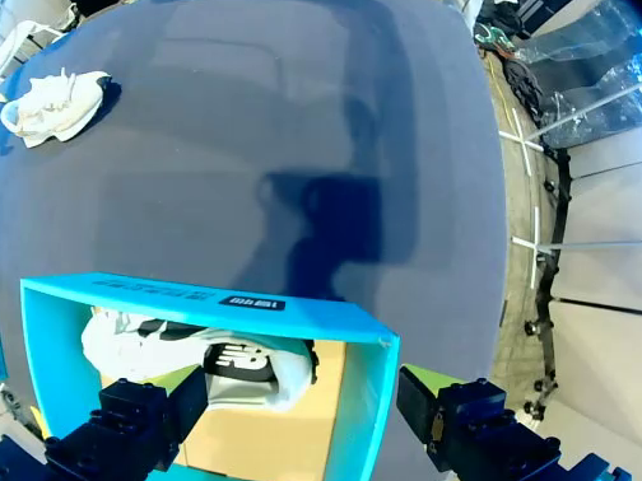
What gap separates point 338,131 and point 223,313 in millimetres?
261

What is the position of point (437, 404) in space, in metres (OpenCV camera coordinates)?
(0.040, 0.052, 0.071)

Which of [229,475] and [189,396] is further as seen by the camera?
[229,475]

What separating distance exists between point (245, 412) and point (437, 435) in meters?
0.30

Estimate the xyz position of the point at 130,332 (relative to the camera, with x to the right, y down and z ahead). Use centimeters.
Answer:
(-19.4, 9.0, 21.2)

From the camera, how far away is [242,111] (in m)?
0.32

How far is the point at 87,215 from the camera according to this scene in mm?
288

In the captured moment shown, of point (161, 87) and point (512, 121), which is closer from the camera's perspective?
point (161, 87)

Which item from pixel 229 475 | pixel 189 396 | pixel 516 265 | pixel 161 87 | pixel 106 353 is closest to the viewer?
pixel 189 396

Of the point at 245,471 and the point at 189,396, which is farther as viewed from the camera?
the point at 245,471

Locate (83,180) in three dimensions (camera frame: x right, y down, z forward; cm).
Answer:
(-36.6, -10.8, 29.1)

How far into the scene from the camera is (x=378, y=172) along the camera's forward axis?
32.7 cm

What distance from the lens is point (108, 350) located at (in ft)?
0.68

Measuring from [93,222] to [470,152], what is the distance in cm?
56.4

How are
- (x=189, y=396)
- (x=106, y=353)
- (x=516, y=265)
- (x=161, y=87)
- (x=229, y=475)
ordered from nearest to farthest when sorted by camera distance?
(x=189, y=396) → (x=106, y=353) → (x=229, y=475) → (x=161, y=87) → (x=516, y=265)

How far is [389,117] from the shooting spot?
1.104 feet

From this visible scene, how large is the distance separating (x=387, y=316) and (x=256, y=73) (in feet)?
1.23

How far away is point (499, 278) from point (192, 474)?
0.55m

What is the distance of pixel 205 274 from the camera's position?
11.73 inches

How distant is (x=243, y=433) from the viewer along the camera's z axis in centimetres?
27.8

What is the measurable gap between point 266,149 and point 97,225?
0.27 meters

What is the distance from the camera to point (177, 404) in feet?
0.23

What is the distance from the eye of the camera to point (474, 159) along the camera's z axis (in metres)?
0.34
